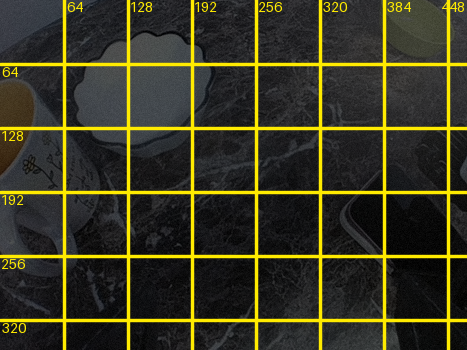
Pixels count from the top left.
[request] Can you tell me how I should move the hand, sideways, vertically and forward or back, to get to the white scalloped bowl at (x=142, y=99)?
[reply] Left: 0.135 m; up: 0.008 m; forward: 0.217 m
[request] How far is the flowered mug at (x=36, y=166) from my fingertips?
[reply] ~0.161 m
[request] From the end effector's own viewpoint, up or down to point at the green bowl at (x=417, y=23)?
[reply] Up
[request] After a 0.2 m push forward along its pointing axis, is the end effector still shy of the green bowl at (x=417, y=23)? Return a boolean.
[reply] True
